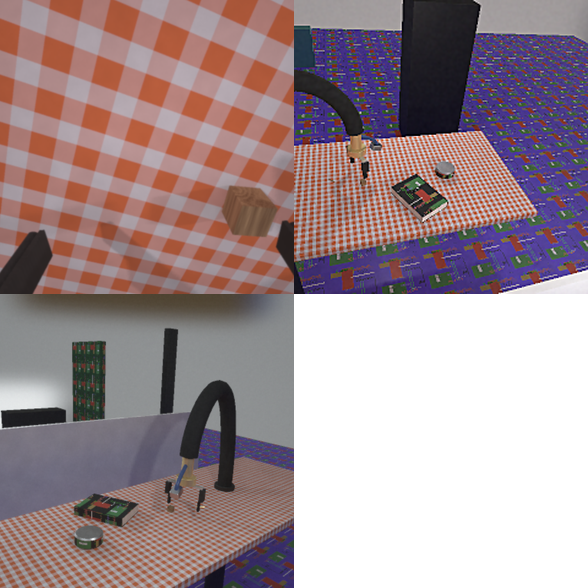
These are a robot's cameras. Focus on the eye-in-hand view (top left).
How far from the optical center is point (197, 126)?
0.112 m

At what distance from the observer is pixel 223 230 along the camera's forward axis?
0.455ft

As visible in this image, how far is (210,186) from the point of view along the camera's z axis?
126 millimetres

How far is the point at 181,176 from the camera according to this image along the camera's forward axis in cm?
12.4

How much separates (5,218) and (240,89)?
0.155 meters

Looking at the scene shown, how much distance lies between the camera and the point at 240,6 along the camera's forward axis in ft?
0.300

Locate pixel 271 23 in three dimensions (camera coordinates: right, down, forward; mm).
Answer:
(56, -56, 93)

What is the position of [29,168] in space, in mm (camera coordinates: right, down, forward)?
(-65, 12, 123)

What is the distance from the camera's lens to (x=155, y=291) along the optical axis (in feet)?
0.530

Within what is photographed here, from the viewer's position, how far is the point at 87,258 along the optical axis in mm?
149

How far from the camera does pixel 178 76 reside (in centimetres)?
10.3

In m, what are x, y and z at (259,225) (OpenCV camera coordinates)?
(0.061, 0.042, 0.112)

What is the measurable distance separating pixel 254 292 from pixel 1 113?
0.212 m

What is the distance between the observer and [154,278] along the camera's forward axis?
0.156 meters
